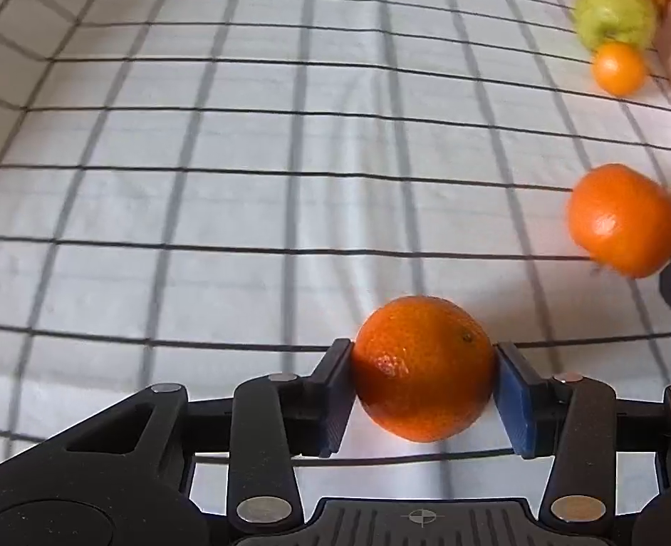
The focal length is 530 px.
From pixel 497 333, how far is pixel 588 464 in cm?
11.7

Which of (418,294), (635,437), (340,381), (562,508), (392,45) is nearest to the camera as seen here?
(562,508)

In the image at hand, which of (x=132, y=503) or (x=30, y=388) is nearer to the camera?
(x=132, y=503)

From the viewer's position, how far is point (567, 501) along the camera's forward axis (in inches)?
2.44

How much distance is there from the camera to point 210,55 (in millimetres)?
257

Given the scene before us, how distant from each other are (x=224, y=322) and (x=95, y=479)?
0.111 meters

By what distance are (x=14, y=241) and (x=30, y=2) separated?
0.159 metres

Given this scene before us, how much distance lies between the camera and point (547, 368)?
0.579 ft

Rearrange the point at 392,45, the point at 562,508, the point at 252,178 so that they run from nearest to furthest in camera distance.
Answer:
the point at 562,508 < the point at 252,178 < the point at 392,45

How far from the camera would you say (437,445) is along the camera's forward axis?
160mm

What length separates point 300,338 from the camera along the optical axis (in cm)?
17.7

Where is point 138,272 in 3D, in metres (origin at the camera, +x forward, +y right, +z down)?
(0.185, -0.072, 0.001)

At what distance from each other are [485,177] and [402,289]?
7.2cm

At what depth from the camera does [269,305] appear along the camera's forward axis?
183mm

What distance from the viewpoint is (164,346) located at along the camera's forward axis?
0.562 feet

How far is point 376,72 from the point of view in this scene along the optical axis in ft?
0.851

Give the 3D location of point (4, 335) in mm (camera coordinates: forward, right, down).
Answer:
(166, -121, 25)

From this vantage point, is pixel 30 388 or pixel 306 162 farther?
pixel 306 162

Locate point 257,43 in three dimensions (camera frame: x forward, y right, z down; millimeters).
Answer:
(266, -45, -121)

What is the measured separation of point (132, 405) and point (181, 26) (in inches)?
9.71

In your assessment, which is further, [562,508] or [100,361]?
[100,361]

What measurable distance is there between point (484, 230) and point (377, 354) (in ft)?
0.331

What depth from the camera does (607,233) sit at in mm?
173
